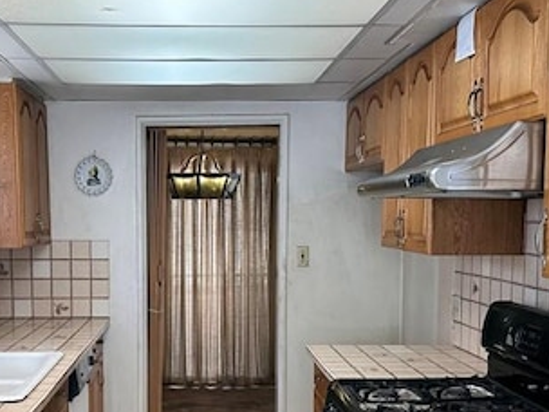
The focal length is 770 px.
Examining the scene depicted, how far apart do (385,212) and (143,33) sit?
4.95ft

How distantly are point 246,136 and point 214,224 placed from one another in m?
0.80

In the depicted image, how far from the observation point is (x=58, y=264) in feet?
14.1

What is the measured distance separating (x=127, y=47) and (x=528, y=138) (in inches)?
56.9

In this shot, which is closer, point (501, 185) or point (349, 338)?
point (501, 185)

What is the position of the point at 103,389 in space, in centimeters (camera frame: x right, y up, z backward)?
(-98, -105, -425)

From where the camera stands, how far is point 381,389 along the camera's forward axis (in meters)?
2.75

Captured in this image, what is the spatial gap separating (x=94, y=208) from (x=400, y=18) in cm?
232

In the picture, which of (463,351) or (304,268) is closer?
(463,351)

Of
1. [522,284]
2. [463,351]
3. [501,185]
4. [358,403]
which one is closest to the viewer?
[501,185]

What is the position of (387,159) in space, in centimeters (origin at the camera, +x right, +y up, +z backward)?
(49, 19, -351)

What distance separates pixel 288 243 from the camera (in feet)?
14.6

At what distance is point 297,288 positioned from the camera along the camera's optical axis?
4456 millimetres

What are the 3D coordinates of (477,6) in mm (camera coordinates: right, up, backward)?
(604, 594, -2500)

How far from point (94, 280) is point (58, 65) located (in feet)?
5.00

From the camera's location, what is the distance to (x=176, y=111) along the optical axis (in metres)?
4.38

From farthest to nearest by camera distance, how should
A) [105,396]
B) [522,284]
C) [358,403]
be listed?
[105,396] > [522,284] > [358,403]

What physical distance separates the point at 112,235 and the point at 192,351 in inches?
104

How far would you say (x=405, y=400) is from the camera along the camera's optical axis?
2605 millimetres

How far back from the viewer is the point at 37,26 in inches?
98.3

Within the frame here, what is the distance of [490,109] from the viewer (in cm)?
241

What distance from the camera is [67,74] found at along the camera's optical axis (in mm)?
3382

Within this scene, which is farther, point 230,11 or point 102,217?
point 102,217
